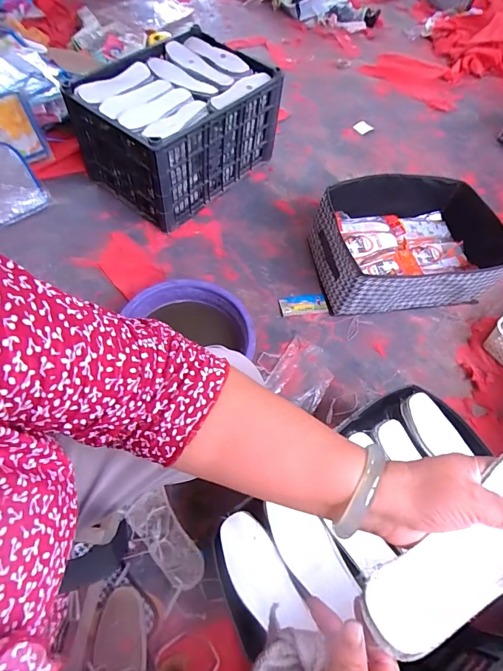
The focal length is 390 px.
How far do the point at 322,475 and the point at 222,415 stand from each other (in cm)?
8.7

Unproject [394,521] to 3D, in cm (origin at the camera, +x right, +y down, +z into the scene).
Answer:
(10.5, 13.6, 29.1)

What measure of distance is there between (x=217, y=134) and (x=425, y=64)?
1307 millimetres

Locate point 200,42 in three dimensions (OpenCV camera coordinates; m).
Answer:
(-0.153, -0.885, 1.136)

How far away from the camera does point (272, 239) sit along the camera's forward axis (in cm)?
113.1

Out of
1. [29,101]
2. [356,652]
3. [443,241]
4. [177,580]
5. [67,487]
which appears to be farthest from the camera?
[29,101]

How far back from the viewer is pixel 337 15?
5.874ft

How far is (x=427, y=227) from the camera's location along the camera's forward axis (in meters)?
1.113

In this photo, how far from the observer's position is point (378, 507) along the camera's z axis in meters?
0.290

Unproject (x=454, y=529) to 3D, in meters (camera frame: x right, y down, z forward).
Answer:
(0.147, 0.140, 0.287)

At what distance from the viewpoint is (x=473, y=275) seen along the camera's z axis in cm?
89.9

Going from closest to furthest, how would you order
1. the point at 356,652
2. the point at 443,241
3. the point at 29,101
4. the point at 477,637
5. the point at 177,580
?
the point at 356,652, the point at 477,637, the point at 177,580, the point at 443,241, the point at 29,101

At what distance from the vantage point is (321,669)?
26.7 cm

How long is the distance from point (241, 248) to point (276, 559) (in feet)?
2.648

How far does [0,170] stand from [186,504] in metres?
1.138

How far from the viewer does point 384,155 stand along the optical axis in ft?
4.496

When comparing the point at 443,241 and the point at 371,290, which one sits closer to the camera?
the point at 371,290

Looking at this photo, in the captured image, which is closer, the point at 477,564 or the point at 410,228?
the point at 477,564

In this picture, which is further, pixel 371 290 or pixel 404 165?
pixel 404 165

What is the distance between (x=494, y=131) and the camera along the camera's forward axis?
4.823ft

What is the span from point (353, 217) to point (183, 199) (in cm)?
48.6

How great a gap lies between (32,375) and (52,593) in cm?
15.4

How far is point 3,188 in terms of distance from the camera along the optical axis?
46.10 inches
